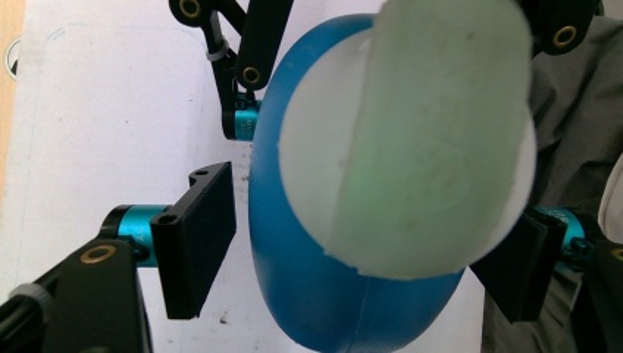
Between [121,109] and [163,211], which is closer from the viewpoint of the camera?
[163,211]

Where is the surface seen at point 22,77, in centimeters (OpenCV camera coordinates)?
(-30.0, -10.3, 32.8)

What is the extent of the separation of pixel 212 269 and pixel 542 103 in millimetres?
385

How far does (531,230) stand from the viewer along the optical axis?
74 millimetres

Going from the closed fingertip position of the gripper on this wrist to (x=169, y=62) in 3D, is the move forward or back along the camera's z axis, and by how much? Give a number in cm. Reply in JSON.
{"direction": "forward", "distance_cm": 21.6}

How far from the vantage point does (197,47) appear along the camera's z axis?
0.330m

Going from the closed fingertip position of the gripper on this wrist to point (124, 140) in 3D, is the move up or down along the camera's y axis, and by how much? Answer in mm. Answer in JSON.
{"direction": "up", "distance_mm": 45}

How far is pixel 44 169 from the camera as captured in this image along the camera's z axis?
32.5 cm

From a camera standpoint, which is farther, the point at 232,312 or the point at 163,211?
the point at 232,312

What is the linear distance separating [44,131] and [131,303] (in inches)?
14.70

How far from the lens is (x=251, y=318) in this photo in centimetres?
31.9

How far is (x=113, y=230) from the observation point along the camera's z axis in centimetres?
7.8

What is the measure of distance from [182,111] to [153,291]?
186 mm

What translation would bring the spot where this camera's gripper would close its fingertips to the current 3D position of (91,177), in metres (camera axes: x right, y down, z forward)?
(-0.235, -0.007, 0.211)

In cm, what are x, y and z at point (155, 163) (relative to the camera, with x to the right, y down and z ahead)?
(-16.0, -1.3, 32.5)

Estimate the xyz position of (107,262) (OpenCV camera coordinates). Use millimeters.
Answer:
(-40, 17, 63)

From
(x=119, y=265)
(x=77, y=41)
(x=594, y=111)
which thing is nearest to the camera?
(x=119, y=265)

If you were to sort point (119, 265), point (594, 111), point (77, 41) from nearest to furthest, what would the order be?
point (119, 265)
point (594, 111)
point (77, 41)

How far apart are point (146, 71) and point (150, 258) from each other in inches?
12.31

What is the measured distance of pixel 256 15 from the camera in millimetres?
87

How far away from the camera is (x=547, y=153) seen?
0.345m

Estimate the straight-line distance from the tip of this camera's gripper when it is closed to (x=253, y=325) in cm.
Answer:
25.8

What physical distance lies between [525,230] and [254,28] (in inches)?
3.43

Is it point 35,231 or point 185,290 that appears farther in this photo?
point 35,231

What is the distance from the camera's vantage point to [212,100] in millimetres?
328

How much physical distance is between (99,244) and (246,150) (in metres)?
0.260

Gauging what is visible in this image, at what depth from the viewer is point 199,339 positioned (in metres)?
0.318
